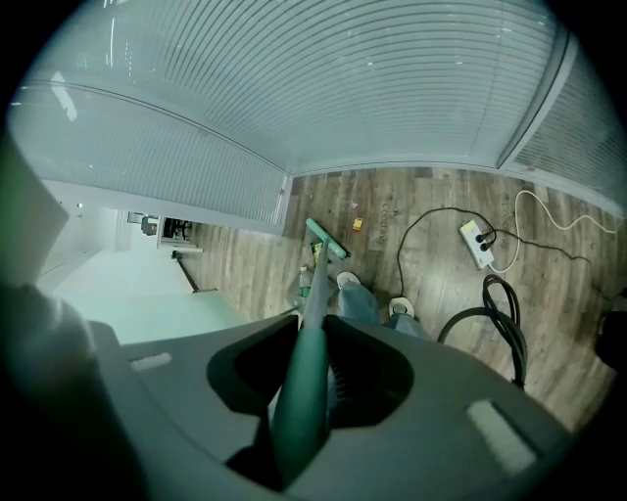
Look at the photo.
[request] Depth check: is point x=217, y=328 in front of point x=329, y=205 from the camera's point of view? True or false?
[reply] False
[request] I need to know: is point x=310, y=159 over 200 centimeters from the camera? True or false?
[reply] False
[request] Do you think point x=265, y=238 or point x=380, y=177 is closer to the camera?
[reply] Point x=380, y=177
